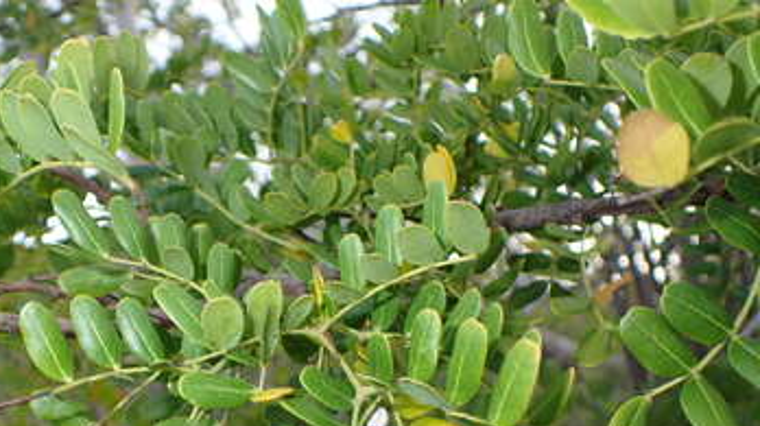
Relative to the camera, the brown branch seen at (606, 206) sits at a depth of 43 centimeters.
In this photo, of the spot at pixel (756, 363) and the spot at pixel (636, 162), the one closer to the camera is the spot at pixel (636, 162).
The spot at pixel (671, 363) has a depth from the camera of 37 centimeters.
